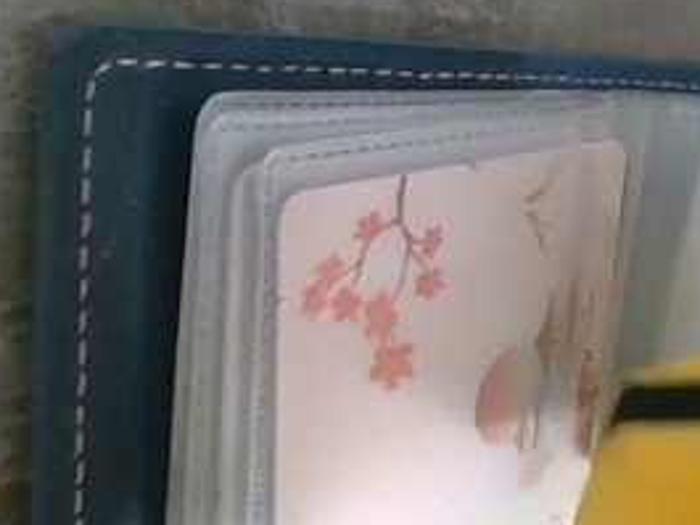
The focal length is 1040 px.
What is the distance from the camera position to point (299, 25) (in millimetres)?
105

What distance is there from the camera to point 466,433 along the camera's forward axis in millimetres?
128

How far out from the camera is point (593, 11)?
0.437 ft

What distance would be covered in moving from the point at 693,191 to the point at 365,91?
2.68 inches

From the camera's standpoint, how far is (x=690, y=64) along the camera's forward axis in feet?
0.489

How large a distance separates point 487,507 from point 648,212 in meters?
0.049

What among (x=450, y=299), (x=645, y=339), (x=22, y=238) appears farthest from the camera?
(x=645, y=339)

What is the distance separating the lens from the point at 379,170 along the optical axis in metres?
0.111

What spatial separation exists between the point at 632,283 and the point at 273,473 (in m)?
0.066

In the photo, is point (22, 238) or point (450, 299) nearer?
point (22, 238)

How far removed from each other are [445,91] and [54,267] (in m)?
0.049

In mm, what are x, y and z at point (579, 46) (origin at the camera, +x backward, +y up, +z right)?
(-133, 27, 29)

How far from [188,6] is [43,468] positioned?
0.148 ft

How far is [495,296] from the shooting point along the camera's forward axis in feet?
0.417

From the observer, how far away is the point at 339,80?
10.8cm

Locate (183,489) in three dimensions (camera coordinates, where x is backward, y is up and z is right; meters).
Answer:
(-0.104, -0.023, -0.017)

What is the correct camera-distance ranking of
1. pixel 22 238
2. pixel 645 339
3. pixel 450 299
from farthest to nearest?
pixel 645 339 → pixel 450 299 → pixel 22 238

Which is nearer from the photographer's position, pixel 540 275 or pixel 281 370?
pixel 281 370

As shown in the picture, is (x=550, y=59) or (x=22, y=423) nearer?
(x=22, y=423)

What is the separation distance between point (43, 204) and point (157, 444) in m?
0.026

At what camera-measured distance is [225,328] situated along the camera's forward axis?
4.03 inches

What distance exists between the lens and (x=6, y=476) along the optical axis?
0.097 metres

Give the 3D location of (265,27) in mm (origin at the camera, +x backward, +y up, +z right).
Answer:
(-103, 23, -8)
